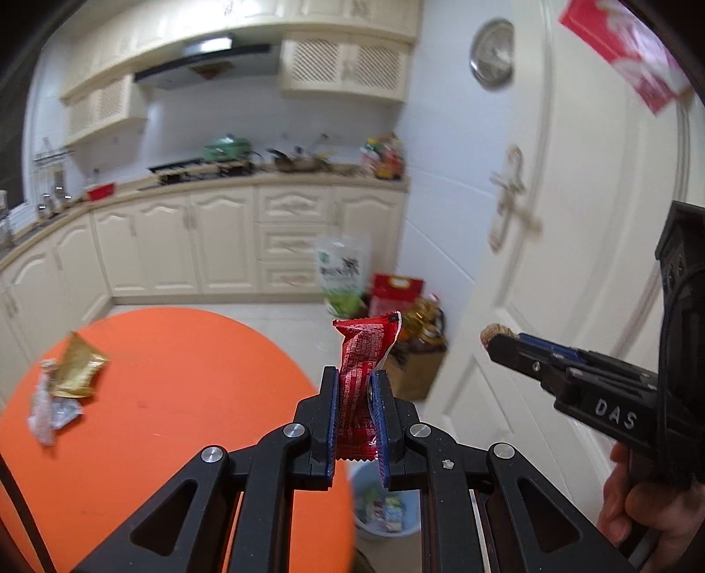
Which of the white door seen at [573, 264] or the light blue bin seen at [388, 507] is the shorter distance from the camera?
The white door.

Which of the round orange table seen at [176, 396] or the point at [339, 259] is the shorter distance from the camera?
The round orange table seen at [176, 396].

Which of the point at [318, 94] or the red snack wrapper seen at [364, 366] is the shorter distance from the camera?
The red snack wrapper seen at [364, 366].

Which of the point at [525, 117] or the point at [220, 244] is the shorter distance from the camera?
The point at [525, 117].

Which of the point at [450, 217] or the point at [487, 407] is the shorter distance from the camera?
The point at [487, 407].

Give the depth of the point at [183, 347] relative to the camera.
0.324m.

